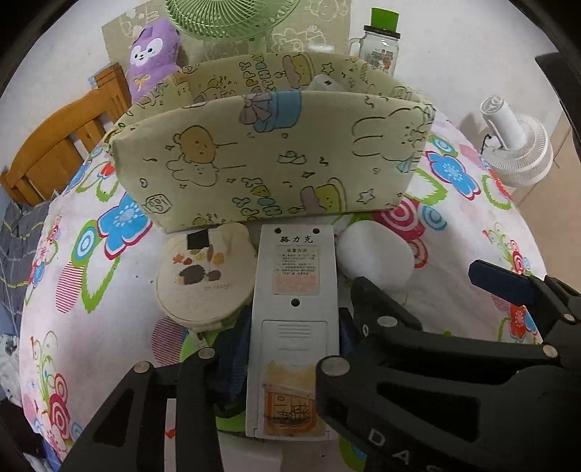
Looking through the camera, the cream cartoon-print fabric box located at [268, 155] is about 11 cm away.
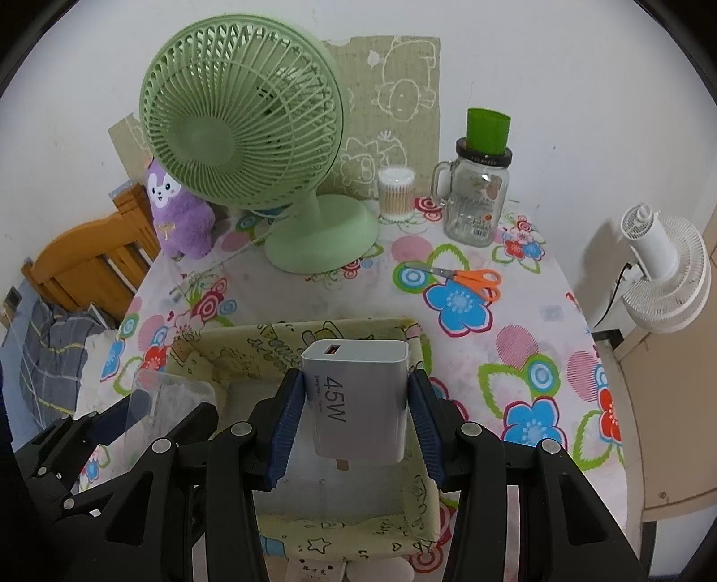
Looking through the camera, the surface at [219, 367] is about 23 cm away.
